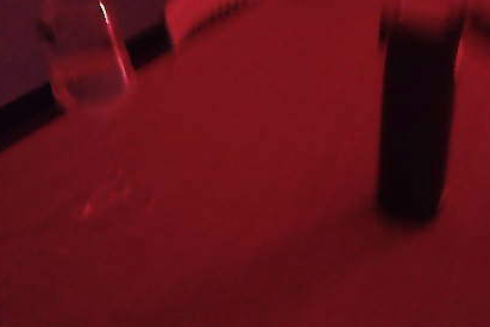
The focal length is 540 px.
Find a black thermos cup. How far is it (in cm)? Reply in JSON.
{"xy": [421, 49], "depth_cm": 43.8}
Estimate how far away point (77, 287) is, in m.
0.491
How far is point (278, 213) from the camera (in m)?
0.549
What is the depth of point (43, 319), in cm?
46.2
